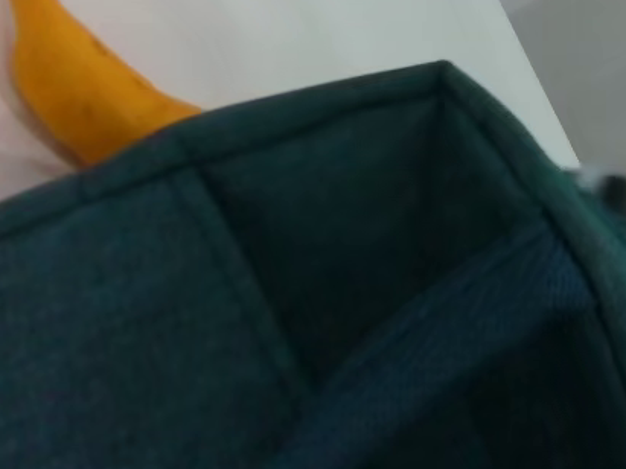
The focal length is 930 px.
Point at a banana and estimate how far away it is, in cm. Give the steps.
Location: (72, 75)
Endpoints: (35, 118), (103, 44)
Span in the image = √((103 − 35)² + (118 − 44)²) = 100 px
Real span ≈ 3.7 cm
Distance = focal length × real span ÷ span in the image = 930 × 3.7 ÷ 100 = 34.4 cm
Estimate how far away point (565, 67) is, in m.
1.706
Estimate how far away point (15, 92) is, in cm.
35.2
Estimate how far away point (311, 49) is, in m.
0.546
